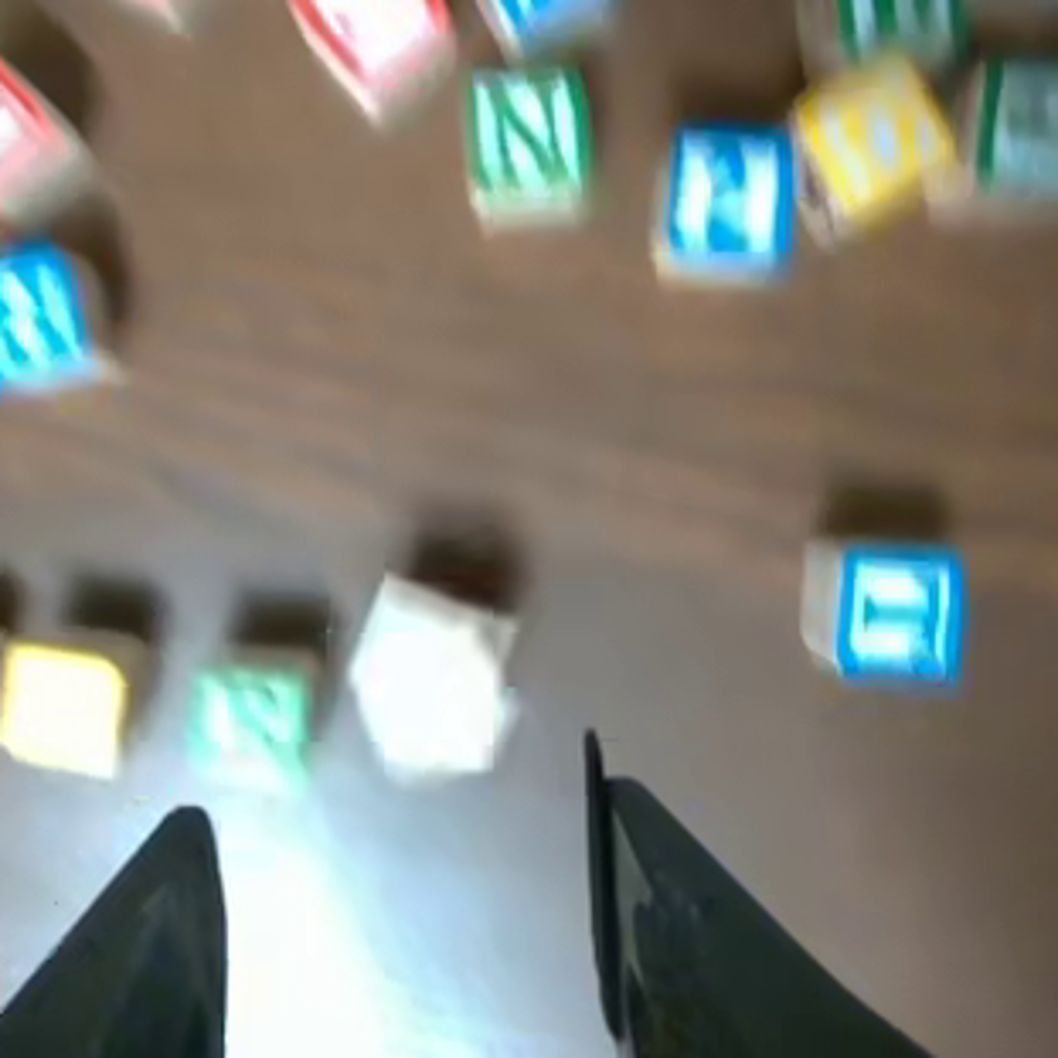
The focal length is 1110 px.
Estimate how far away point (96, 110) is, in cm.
31.7
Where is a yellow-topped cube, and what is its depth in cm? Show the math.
Location: (62, 705)
Edges: (55, 768), (71, 650)
Size in the image = √((71 - 55)² + (768 - 650)²) = 119 px
True size ≈ 3.3 cm
Distance = focal length × true size / size in the image = 1110 × 3.3 / 119 = 30.8 cm
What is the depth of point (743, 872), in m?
0.32
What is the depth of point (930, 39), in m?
0.27
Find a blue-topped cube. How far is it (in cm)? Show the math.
Location: (729, 209)
Edges: (722, 282), (729, 132)
Size in the image = √((729 - 722)² + (282 - 132)²) = 150 px
True size ≈ 3.7 cm
Distance = focal length × true size / size in the image = 1110 × 3.7 / 150 = 27.4 cm
